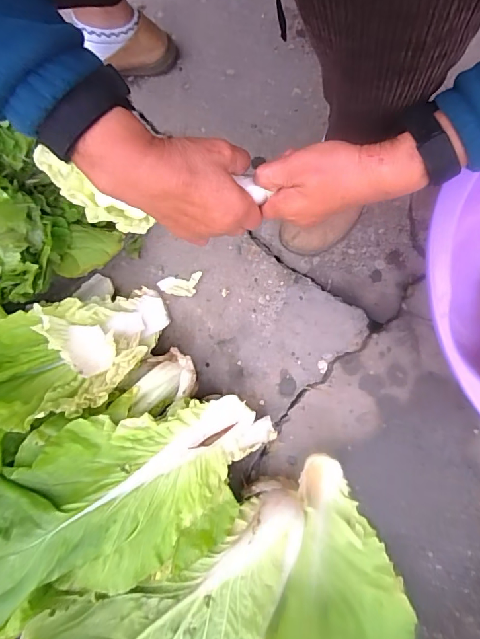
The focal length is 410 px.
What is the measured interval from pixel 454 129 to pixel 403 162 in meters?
0.04

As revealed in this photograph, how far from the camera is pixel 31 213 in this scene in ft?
1.70

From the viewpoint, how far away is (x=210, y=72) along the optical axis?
610 millimetres

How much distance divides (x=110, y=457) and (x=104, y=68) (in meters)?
0.37

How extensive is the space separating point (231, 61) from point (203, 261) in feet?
1.06

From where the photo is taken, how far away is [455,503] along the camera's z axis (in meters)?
0.53

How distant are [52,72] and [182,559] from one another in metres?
0.47

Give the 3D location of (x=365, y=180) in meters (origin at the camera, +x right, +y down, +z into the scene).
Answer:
(0.097, -0.108, 0.297)

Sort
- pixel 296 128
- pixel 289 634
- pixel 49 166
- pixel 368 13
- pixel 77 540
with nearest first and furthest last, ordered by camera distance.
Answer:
pixel 368 13 < pixel 49 166 < pixel 77 540 < pixel 289 634 < pixel 296 128

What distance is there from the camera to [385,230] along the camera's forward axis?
1.808 feet

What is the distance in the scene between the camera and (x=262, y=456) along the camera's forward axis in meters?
0.57

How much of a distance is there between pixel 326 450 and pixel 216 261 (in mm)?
286

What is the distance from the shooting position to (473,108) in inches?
9.76

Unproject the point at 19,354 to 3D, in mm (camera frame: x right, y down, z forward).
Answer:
(-249, 33, 529)

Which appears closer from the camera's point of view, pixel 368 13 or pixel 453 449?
pixel 368 13

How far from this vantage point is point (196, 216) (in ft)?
1.09

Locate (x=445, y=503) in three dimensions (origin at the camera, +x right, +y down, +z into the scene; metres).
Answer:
(0.263, 0.227, 0.532)

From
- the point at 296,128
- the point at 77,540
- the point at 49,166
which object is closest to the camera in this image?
the point at 49,166

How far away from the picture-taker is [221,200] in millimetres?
325

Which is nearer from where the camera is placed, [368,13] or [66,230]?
[368,13]

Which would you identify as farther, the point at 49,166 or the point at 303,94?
the point at 303,94

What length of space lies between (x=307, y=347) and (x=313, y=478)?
0.521ft

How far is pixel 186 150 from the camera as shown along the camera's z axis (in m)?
0.30
